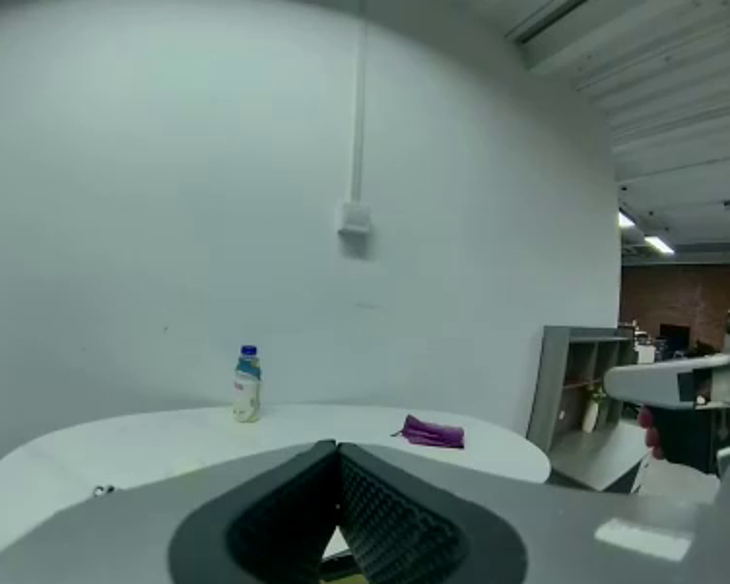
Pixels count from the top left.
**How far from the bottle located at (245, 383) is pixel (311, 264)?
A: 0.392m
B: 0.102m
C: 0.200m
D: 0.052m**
A: 0.392m

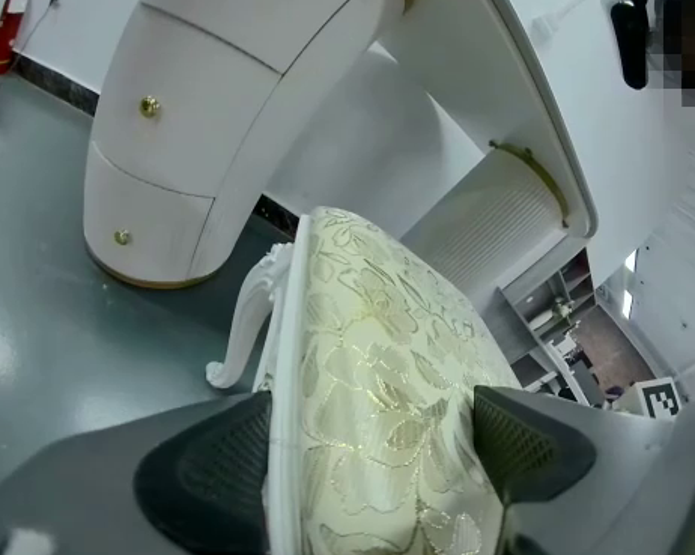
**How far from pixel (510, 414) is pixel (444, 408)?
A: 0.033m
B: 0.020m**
A: 0.033m

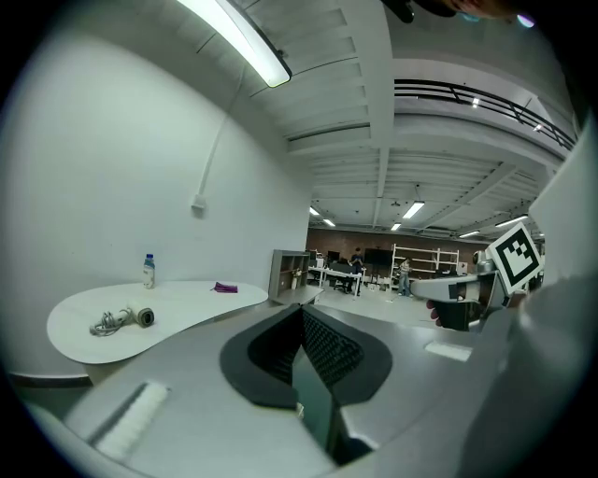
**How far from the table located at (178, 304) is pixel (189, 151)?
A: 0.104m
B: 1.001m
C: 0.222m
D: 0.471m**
B: 1.001m

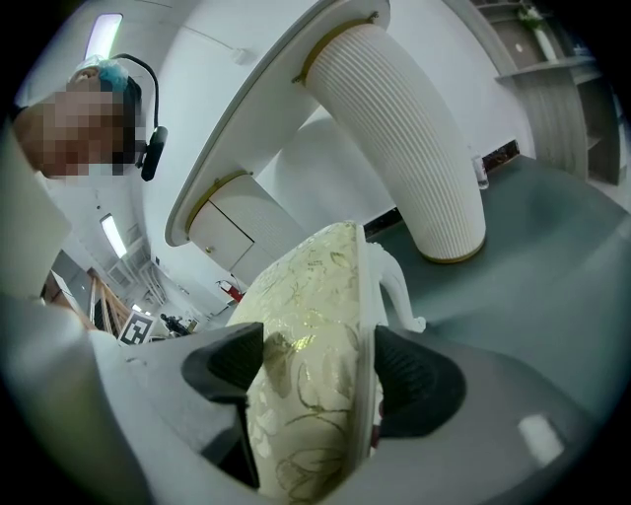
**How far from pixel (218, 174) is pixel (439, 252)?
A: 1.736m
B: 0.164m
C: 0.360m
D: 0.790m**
D: 0.790m

